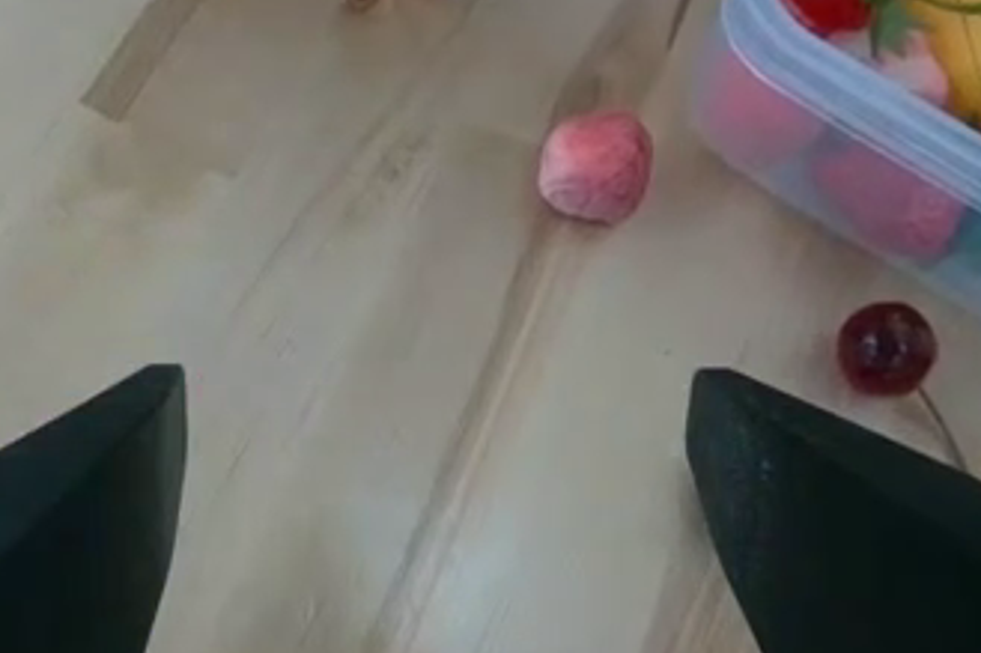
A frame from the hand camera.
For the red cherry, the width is 2.3 cm.
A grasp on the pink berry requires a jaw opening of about 2.8 cm.
